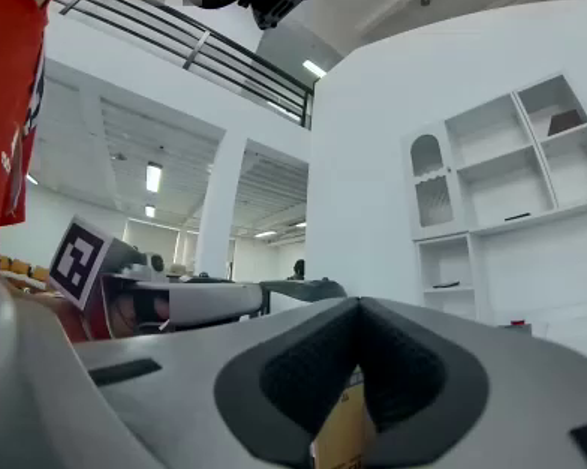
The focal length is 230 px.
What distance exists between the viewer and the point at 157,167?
2835 millimetres

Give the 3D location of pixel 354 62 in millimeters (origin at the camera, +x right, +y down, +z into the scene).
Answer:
(600, -1972, 2052)

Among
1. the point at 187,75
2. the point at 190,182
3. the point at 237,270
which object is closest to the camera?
the point at 187,75

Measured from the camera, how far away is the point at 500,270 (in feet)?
2.739

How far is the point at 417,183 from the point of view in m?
1.034

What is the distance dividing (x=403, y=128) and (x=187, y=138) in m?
2.370

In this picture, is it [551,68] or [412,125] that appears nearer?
[551,68]

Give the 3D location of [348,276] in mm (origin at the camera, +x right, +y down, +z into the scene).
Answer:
(415, 339, 1775)

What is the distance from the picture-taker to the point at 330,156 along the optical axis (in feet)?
7.089

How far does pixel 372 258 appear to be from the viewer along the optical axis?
1582mm

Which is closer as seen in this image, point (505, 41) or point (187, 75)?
point (505, 41)

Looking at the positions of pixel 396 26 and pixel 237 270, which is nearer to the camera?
pixel 396 26

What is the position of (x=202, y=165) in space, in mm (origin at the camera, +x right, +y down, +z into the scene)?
(-1294, -899, 3111)

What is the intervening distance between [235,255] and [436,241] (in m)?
7.397

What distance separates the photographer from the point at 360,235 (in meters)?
1.704

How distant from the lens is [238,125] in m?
2.032

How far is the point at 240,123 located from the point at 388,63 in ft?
5.097

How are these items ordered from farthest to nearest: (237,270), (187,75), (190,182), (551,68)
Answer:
1. (237,270)
2. (190,182)
3. (187,75)
4. (551,68)

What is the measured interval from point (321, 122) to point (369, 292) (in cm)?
194.2

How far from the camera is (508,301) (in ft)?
2.599

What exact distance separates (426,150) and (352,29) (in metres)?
3.535

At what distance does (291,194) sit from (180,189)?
2.044m

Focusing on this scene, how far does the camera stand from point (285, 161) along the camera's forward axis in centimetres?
246.4
